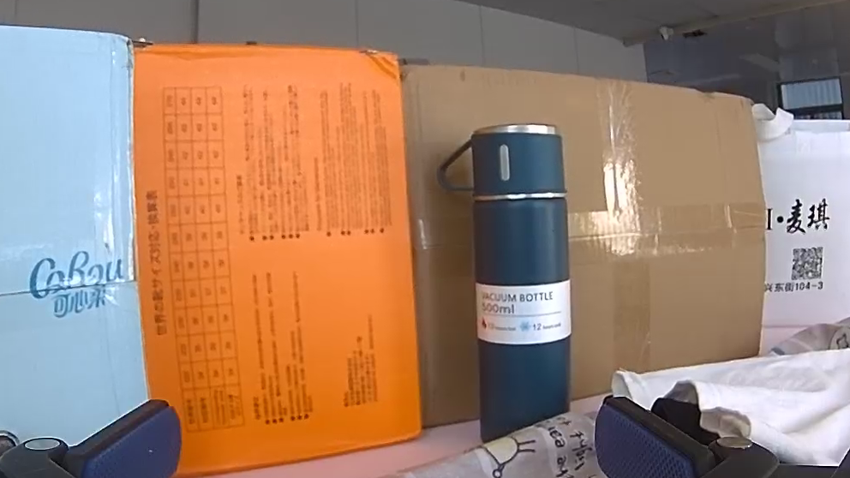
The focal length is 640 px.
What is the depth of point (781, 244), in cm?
68.8
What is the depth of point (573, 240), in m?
0.517
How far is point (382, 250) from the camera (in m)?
0.445
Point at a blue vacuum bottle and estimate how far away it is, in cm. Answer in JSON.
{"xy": [518, 159], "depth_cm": 40.6}
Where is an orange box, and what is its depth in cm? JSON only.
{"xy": [271, 156], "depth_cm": 41.5}
